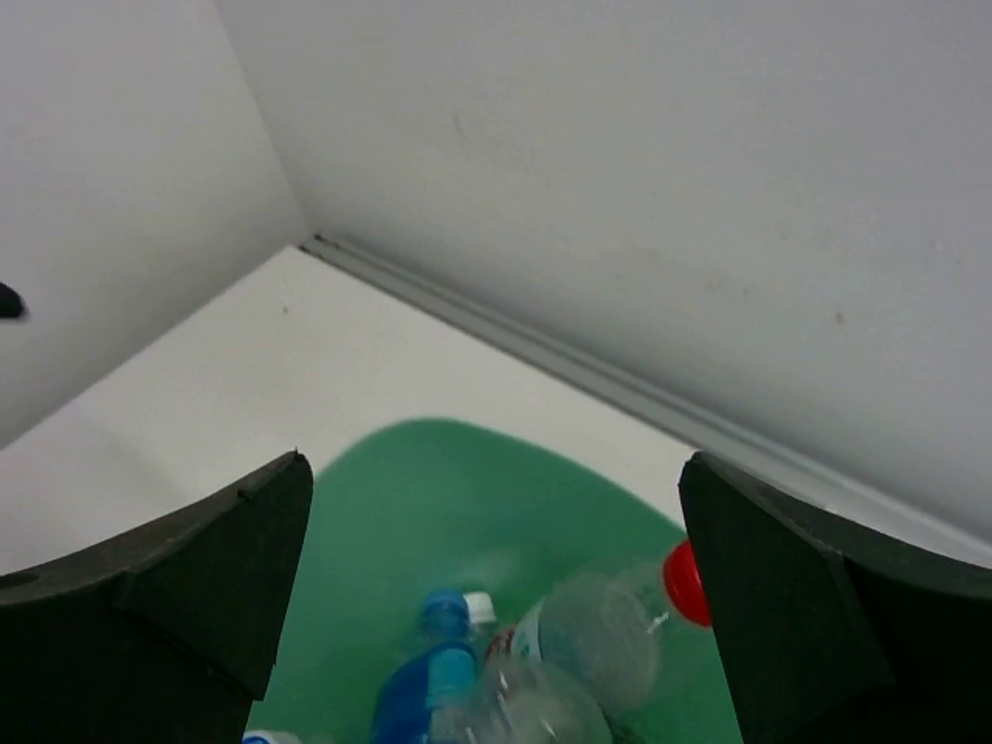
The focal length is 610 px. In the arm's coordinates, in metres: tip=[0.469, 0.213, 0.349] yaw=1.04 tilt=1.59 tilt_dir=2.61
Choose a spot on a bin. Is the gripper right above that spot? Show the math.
Bin: pixel (431, 504)
Where the gripper would land: (540, 671)
Offset right in the picture ≈ -0.056 m
Offset up in the picture ≈ 0.090 m
Picture right, in the arm's axes = (cos(yaw), sin(yaw)) = (cos(1.04), sin(1.04)) = (0.506, 0.862)
Picture up, in the arm's axes = (-sin(yaw), cos(yaw)) = (-0.862, 0.506)
Move = offset right × picture right + offset up × picture up = -0.056 × (0.506, 0.862) + 0.090 × (-0.862, 0.506) = (-0.106, -0.003) m
Goal = tip + move = (0.469, 0.213) + (-0.106, -0.003) = (0.363, 0.210) m
Length of the move = √((-0.106)² + (-0.003)²) = 0.106 m
Lined up (within 0.02 m)? 0.106 ≥ 0.02, so no
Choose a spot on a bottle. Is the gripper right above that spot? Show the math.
Bottle: pixel (600, 626)
Where the gripper would land: (540, 671)
Offset right in the picture ≈ 0.028 m
Offset up in the picture ≈ 0.010 m
Picture right, in the arm's axes = (cos(yaw), sin(yaw)) = (cos(1.04), sin(1.04)) = (0.506, 0.862)
Picture up, in the arm's axes = (-sin(yaw), cos(yaw)) = (-0.862, 0.506)
Move = offset right × picture right + offset up × picture up = 0.028 × (0.506, 0.862) + 0.010 × (-0.862, 0.506) = (0.006, 0.029) m
Goal = tip + move = (0.469, 0.213) + (0.006, 0.029) = (0.475, 0.242) m
Length of the move = √(0.006² + 0.029²) = 0.030 m
Lined up (within 0.02 m)? 0.030 ≥ 0.02, so no
